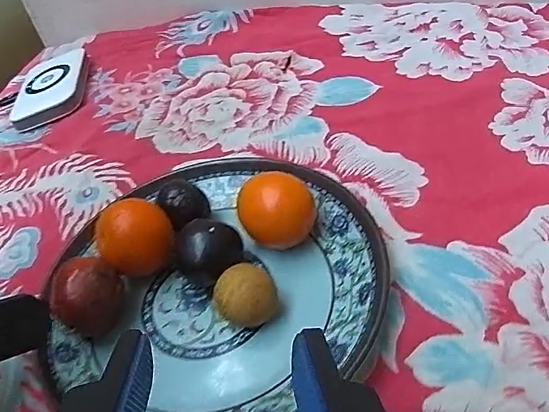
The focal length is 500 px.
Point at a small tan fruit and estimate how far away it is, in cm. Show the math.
Location: (244, 293)
Endpoints: (230, 267), (260, 326)
Apparent size = √((260 - 230)² + (326 - 267)²) = 66 px
Physical size ≈ 2.4 cm
Depth = focal length · physical size / apparent size = 500 · 2.4 / 66 = 18.2 cm
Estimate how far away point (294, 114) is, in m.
0.282
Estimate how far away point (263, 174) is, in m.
0.204
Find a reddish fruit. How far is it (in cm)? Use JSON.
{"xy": [87, 293], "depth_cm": 18.6}
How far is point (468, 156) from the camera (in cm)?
22.2
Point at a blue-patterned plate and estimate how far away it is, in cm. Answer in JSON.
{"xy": [329, 287], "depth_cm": 18.8}
